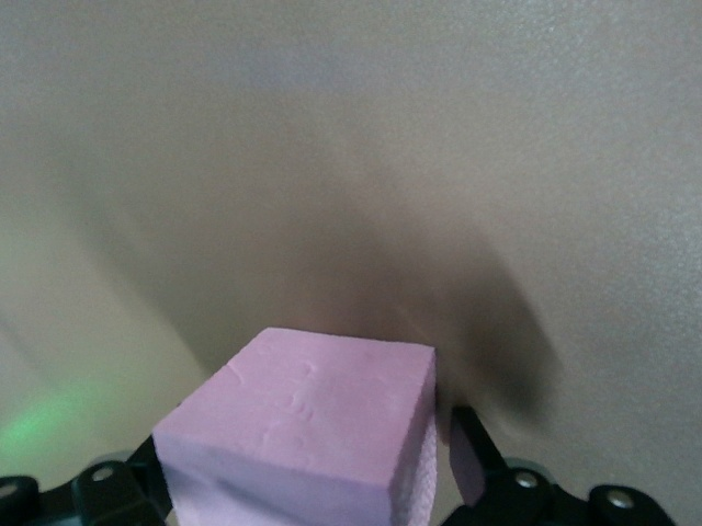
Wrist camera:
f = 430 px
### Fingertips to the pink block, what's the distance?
6.3 centimeters

